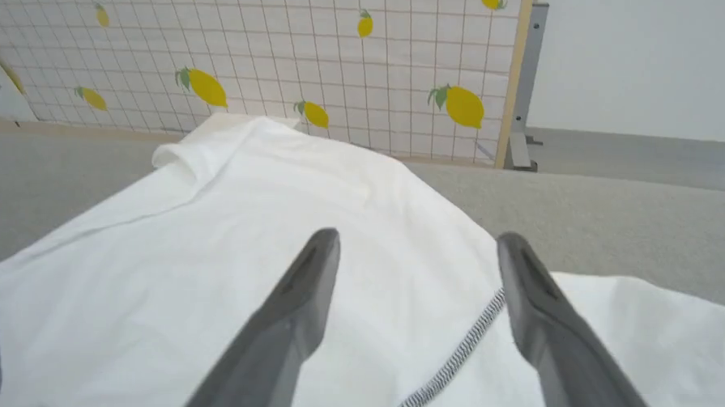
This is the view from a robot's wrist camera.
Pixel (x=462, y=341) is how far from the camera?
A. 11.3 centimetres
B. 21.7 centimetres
B
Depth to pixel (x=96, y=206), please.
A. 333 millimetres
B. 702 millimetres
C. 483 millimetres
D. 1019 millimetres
A
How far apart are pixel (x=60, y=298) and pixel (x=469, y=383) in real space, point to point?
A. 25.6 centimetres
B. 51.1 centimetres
A
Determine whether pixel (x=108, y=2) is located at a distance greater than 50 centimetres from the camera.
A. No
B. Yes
B
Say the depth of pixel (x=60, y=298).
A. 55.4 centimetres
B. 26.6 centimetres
B
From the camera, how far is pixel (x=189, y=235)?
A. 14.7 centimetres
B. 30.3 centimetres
B
